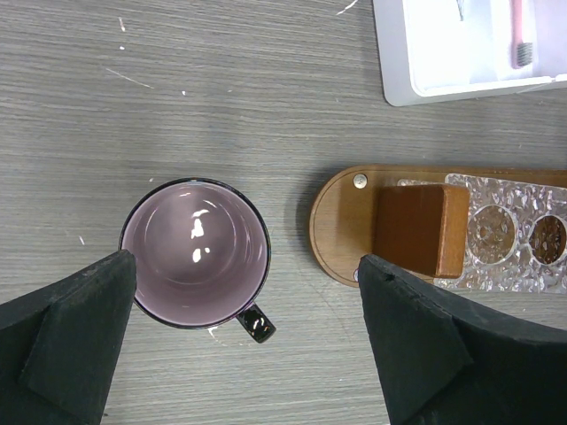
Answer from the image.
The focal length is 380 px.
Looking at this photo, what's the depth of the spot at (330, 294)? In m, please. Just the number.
0.339
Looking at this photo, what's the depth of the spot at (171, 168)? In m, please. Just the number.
0.294
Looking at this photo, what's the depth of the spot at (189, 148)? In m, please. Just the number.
0.298
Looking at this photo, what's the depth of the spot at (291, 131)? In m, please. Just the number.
0.321
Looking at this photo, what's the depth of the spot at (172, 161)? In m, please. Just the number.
0.294
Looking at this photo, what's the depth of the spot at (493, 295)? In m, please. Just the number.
0.388
